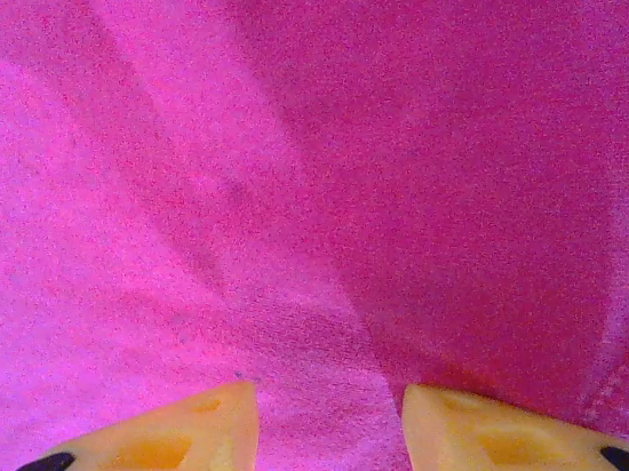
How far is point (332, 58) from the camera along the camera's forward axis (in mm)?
69

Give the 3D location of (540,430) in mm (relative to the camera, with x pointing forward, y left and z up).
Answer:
(68, -35, -30)

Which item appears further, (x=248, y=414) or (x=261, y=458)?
(x=261, y=458)

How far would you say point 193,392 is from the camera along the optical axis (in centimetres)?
11.9

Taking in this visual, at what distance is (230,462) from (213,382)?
1.83 inches

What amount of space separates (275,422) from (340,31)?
90 mm

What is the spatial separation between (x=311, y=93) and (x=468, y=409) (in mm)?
59

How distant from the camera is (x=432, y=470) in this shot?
0.244 feet

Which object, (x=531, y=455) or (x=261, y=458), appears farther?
(x=261, y=458)

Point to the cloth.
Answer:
(309, 188)

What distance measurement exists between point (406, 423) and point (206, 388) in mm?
53

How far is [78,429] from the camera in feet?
0.45

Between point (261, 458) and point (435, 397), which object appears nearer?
point (435, 397)

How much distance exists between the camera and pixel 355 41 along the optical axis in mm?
67

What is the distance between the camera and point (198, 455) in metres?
0.06

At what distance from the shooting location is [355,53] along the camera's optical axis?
6.7 centimetres

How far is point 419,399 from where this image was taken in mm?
83

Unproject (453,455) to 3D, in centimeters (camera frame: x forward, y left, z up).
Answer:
(6.3, -2.0, -3.1)
